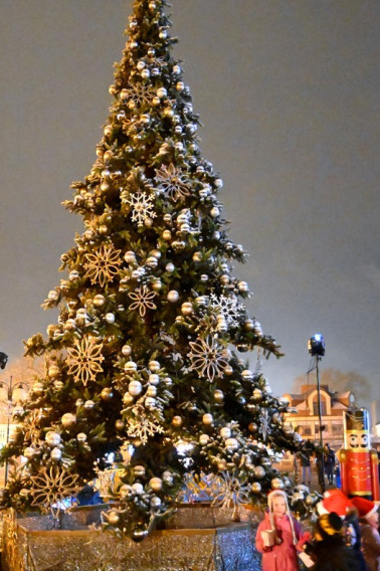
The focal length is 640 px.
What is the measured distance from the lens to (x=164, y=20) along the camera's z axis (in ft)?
39.6

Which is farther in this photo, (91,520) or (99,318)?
(91,520)

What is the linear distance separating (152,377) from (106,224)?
304 centimetres

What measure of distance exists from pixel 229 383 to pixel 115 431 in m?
2.07

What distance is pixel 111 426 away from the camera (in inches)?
414

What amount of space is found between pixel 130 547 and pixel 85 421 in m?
1.94

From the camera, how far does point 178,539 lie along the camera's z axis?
28.6 ft

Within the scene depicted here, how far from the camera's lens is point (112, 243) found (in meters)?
11.1

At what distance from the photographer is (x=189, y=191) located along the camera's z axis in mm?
10960

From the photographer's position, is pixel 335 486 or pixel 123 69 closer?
pixel 123 69

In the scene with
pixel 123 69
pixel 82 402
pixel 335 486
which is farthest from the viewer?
pixel 335 486

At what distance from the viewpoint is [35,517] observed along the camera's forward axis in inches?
405

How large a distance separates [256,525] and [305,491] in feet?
3.01

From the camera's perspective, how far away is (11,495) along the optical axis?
9573mm

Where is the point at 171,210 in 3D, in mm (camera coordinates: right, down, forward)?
(-323, -1295, 10968)

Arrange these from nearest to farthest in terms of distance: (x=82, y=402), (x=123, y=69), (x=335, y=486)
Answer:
1. (x=82, y=402)
2. (x=123, y=69)
3. (x=335, y=486)

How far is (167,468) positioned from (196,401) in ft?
3.68

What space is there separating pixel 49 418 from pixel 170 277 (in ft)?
9.90

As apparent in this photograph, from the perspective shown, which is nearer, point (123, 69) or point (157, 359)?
point (157, 359)

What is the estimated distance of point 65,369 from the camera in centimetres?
1043

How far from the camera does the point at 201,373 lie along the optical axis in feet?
33.1

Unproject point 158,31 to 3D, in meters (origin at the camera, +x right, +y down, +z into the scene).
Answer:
(-0.60, -4.80, 11.92)

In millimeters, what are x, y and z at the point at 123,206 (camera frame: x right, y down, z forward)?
(-1172, -1383, 11092)
